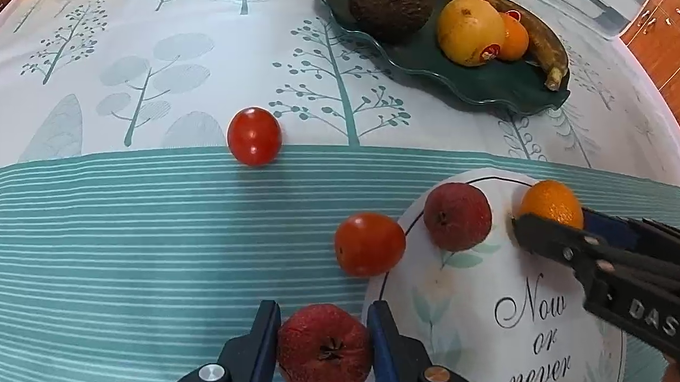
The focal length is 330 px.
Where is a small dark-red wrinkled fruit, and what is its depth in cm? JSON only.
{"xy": [325, 352], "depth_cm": 9.7}
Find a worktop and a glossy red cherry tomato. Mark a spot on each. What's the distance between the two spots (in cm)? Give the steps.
Worktop: at (102, 250), depth ≈ 13.8 cm
Glossy red cherry tomato: at (369, 243), depth ≈ 13.2 cm
Offset across the image ≈ 12.5 cm
Depth offset = 13.8 - 13.2 = 0.6 cm
Straight-line distance = √(offset across the image² + depth offset²) = √(12.5² + 0.6²) = 12.5 cm
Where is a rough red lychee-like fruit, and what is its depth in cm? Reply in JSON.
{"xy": [457, 217], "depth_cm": 14.0}
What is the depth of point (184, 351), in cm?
12.8
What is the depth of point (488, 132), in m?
0.20
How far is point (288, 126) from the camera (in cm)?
17.7
